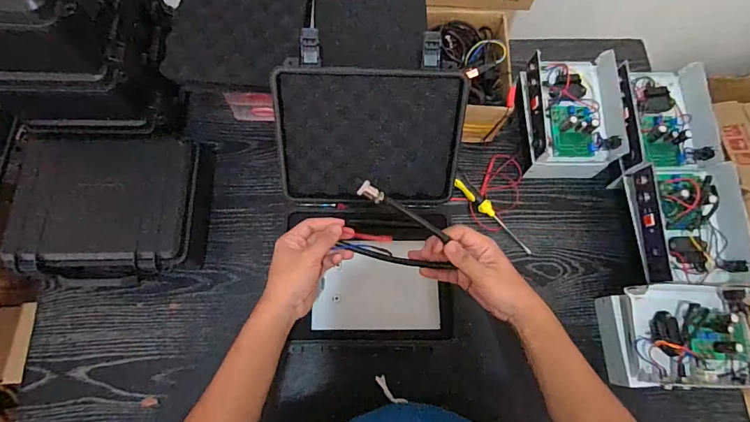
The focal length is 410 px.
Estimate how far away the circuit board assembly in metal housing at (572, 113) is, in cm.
78.2
